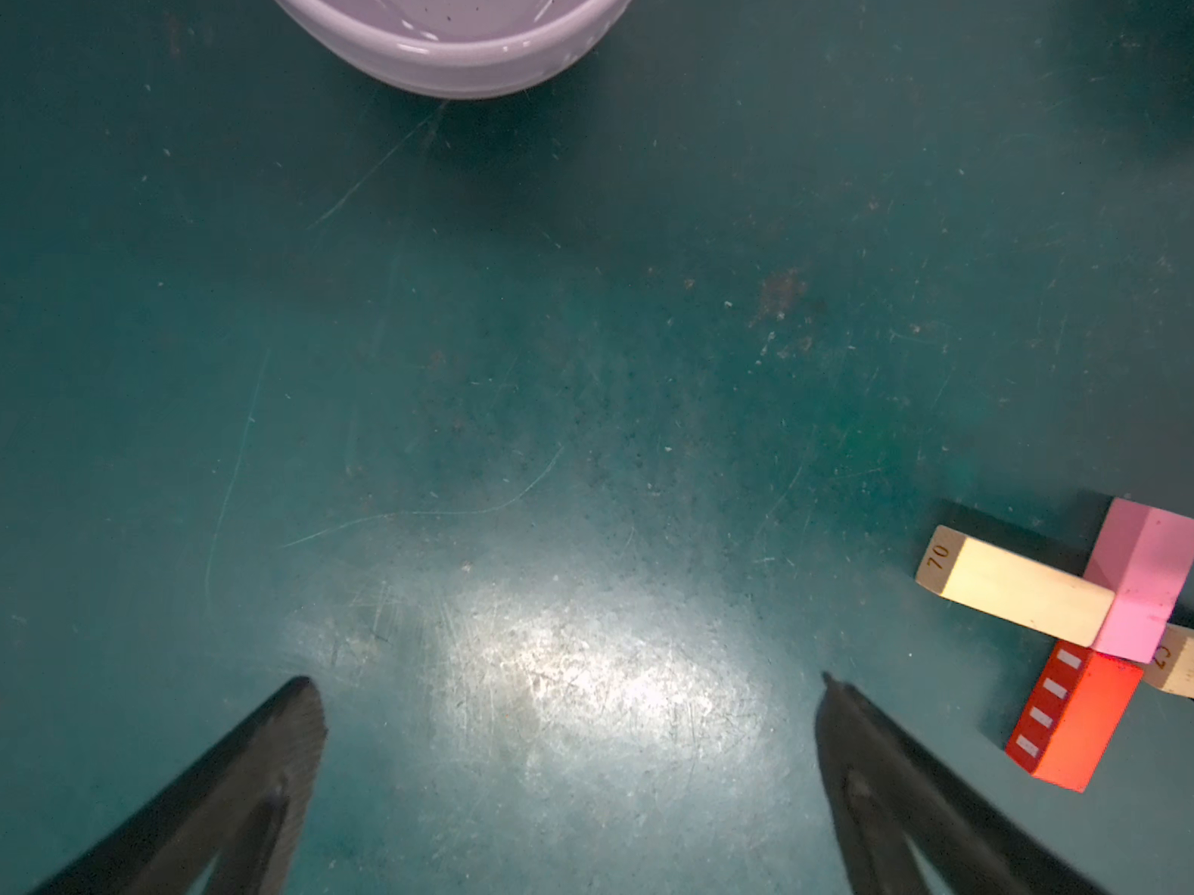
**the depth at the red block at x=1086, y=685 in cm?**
20.7 cm

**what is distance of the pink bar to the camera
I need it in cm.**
20.0 cm

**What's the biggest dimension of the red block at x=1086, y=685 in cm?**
5.5 cm

